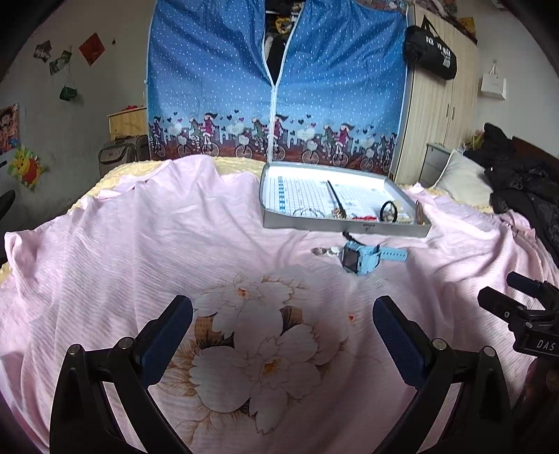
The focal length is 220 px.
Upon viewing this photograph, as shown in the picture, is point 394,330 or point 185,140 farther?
point 185,140

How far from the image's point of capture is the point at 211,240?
0.286 m

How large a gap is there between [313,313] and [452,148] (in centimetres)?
167.0

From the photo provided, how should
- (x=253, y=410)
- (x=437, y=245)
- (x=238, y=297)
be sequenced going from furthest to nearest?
1. (x=437, y=245)
2. (x=238, y=297)
3. (x=253, y=410)

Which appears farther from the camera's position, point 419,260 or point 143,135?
point 143,135

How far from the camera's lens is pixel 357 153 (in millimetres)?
1111

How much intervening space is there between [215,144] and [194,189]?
84.4 cm

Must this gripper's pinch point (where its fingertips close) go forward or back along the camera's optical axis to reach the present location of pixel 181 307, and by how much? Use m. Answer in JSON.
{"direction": "back", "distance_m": 0.042}

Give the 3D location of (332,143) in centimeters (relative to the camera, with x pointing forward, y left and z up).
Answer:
(106.6, -28.1, 50.0)

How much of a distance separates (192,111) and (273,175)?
2.665 ft

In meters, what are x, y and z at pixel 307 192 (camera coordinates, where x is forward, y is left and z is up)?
(0.458, -0.058, 0.092)

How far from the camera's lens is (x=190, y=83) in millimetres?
861

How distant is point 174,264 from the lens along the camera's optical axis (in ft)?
0.708

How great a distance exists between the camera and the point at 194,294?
0.181 meters

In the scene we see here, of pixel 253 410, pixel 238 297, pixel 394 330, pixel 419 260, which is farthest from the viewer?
pixel 419 260

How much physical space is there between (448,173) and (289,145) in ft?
2.773

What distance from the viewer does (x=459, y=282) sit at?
246 mm

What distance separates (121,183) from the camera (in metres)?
0.467

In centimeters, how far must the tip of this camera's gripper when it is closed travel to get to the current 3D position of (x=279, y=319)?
5.0

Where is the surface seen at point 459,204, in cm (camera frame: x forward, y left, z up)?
(54.8, -62.1, 10.8)

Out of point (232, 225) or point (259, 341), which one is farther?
point (232, 225)

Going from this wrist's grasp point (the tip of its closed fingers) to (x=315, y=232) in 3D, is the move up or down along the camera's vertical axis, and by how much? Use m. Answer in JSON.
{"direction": "up", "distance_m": 0.040}

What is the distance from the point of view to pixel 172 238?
0.255 metres

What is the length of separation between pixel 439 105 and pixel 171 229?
1.622 m

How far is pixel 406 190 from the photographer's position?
508 mm

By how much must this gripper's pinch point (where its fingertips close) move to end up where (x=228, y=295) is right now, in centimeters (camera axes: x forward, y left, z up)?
(5.0, 4.6, -1.8)

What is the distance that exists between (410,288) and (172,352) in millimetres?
280
